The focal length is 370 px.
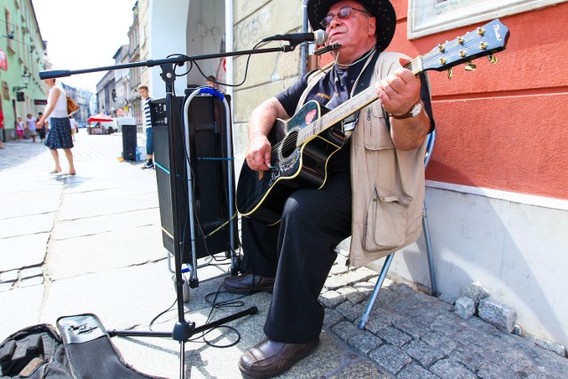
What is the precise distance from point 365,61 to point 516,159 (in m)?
0.90

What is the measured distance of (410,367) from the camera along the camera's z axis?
1.57 m

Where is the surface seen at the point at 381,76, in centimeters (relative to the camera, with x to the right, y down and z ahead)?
(46, -53, 175)

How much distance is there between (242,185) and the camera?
214 centimetres

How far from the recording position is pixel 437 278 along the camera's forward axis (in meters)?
2.20

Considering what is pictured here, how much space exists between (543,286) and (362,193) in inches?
37.7

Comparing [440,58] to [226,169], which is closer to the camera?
[440,58]

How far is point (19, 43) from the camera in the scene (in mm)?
22547

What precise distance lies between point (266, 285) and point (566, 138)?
1698 millimetres

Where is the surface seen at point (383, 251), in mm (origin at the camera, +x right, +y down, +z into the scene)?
(467, 291, 1721)

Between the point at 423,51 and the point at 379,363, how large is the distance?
174cm

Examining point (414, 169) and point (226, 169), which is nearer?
point (414, 169)

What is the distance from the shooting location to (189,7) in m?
8.36

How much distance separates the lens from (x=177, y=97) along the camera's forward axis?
6.43ft

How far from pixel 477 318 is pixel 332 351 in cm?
84

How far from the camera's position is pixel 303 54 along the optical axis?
125 inches

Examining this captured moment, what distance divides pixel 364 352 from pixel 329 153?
93 cm

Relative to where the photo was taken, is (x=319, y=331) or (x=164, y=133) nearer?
(x=319, y=331)

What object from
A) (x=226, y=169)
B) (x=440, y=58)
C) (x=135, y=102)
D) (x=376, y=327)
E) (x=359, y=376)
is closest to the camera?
(x=440, y=58)

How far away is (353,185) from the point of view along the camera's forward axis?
165 centimetres

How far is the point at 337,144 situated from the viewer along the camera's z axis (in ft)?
5.46

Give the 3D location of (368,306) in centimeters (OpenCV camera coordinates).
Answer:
(43, 60, 188)

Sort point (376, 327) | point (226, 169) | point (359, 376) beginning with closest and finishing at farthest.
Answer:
point (359, 376) < point (376, 327) < point (226, 169)
